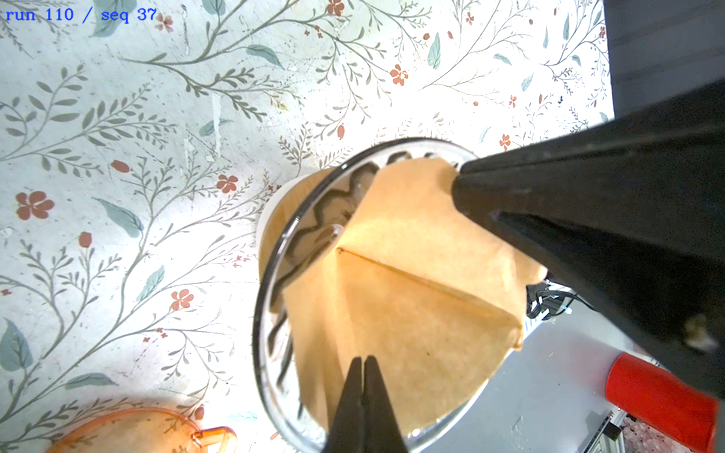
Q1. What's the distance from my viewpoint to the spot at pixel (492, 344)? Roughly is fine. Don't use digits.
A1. Twelve centimetres.

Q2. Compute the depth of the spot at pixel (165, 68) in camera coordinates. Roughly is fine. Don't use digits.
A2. Seventeen centimetres.

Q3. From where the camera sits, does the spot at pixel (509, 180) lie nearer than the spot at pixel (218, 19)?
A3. Yep.

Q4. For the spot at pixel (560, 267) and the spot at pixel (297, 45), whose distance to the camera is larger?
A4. The spot at pixel (297, 45).

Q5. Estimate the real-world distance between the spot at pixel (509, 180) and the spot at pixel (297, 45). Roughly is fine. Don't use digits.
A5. Twenty centimetres.

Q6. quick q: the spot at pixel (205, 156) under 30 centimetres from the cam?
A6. Yep.

